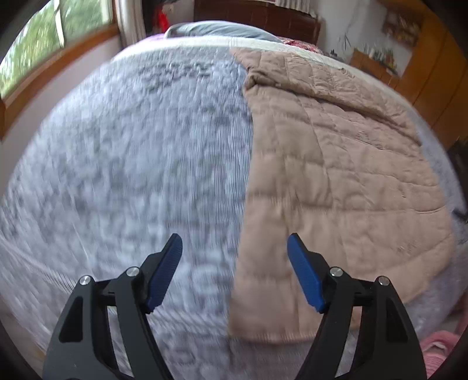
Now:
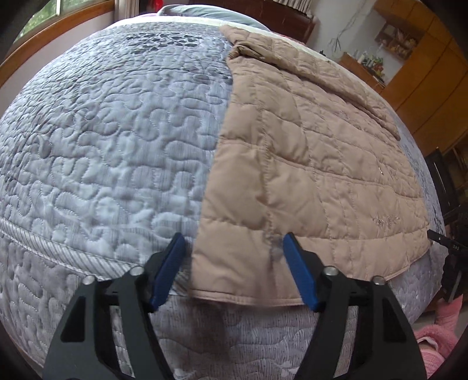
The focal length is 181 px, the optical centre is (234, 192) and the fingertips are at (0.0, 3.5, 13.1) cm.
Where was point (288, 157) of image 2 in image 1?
[311, 204]
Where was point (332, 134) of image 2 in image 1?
[354, 167]
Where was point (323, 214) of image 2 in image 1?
[344, 256]
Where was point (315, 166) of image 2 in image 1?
[337, 207]
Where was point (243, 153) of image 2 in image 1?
[270, 211]
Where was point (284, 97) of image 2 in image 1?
[304, 134]
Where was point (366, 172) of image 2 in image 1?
[388, 200]
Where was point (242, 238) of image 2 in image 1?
[271, 290]
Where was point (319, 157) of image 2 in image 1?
[341, 196]
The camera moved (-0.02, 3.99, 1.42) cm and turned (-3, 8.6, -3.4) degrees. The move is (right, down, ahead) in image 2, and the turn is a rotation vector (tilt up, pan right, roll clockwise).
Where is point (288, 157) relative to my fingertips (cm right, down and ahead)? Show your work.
In image 1: (311, 204)
Lens distortion: small
With the camera's turn undone = (311, 204) rotated by (3, -8.6, 3.4) degrees = (280, 198)
Disparity in y = 198 - 157 = 41 px
Pixels from centre = 198 - 192 = 6 px
Depth = (focal length * move down - pixels from centre * move ahead) / disparity = (181 * 3.99 - 6 * 1.42) / 41 = (722.19 - 8.52) / 41 = 713.67 / 41 = 17.4 cm
Right of the camera ≈ 5.4 cm
Down from the camera ≈ -3.6 cm
From the fingertips = (right, down, depth) - fingertips = (5.4, -3.6, 17.4) - (0.0, 3.5, 13.1) = (5.4, -7.1, 4.3) cm
Is that point where the fingertips would close? no
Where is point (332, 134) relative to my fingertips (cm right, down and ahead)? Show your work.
In image 1: (354, 167)
Lens distortion: too large to triangulate
Estimated depth ≈ 20.6 cm
Right of the camera ≈ 13.0 cm
Down from the camera ≈ -7.7 cm
From the fingertips = (right, down, depth) - fingertips = (13.0, -7.7, 20.6) - (0.0, 3.5, 13.1) = (13.0, -11.2, 7.5) cm
Is that point where the fingertips would close? no
